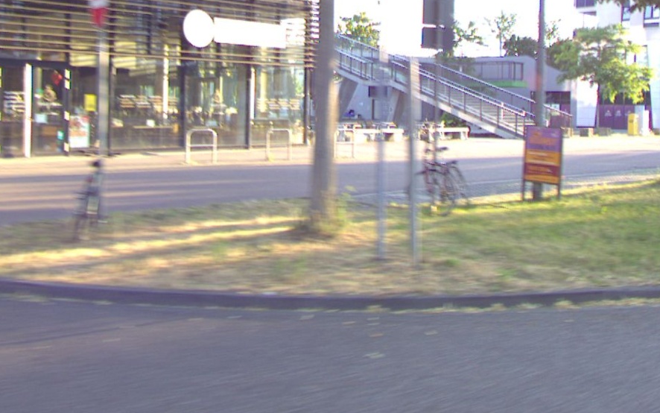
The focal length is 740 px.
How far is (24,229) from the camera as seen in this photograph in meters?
8.33

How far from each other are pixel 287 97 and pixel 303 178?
32.8 feet

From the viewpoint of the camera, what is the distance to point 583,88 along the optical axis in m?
66.5

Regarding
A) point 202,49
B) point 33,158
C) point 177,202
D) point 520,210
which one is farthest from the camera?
point 202,49

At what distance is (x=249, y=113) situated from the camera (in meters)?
27.7

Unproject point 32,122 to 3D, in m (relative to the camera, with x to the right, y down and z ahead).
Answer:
(-7.88, -2.07, 18.76)

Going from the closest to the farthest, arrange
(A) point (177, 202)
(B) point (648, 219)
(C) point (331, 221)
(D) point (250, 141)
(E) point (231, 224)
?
(C) point (331, 221) → (E) point (231, 224) → (B) point (648, 219) → (A) point (177, 202) → (D) point (250, 141)

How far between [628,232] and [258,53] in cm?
1690

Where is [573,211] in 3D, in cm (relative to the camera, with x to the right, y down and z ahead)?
(314, 4, 1018)

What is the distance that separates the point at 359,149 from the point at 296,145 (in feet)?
6.96

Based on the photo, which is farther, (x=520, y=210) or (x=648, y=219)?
(x=520, y=210)

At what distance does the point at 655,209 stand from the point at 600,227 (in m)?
2.28

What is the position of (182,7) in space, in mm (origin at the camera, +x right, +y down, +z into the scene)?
(-4408, -5683, 21293)

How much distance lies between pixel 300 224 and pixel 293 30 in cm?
1747

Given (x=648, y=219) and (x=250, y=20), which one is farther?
(x=250, y=20)

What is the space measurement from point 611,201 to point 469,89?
37.1 meters

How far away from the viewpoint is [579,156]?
25846 millimetres

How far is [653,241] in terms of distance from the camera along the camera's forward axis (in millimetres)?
7876

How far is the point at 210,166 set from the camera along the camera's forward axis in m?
17.6

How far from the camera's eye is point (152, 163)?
57.2 feet

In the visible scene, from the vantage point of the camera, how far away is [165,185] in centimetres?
1372

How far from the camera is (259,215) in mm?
9893
